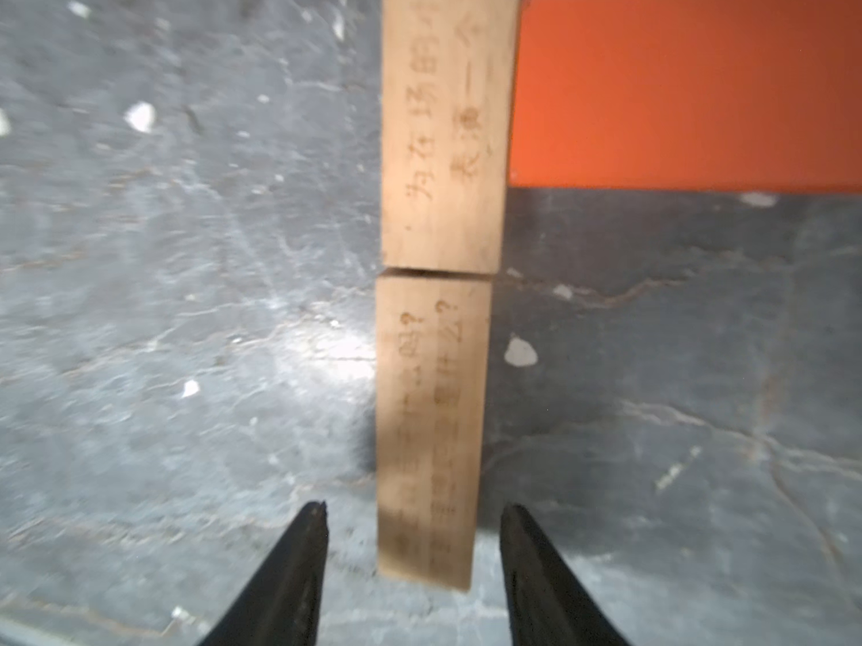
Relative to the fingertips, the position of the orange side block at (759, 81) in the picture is higher.
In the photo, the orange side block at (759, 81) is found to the right of the gripper.
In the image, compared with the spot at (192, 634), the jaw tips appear higher.
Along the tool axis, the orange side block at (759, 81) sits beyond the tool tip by 0.3 in.
